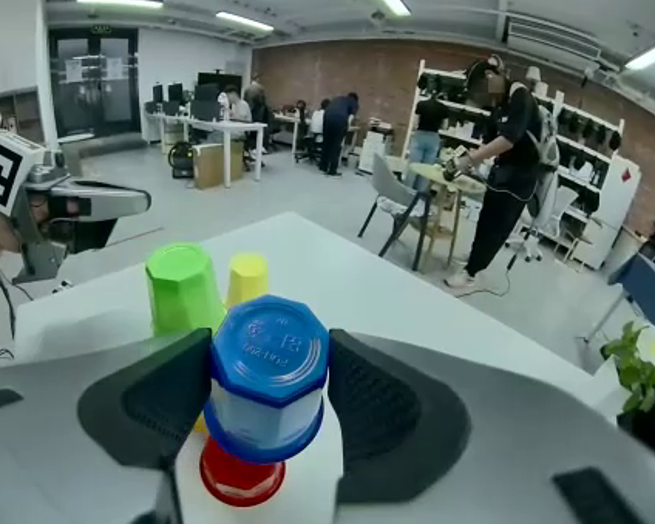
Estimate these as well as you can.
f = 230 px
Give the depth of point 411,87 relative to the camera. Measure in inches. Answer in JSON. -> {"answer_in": 135.2}
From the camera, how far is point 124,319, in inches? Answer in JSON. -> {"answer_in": 9.4}
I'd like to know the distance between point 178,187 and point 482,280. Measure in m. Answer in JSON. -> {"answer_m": 3.248}
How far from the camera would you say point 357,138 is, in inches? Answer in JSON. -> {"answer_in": 169.4}
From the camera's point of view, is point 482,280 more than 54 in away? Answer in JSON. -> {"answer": true}
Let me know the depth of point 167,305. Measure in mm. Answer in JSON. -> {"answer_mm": 135}
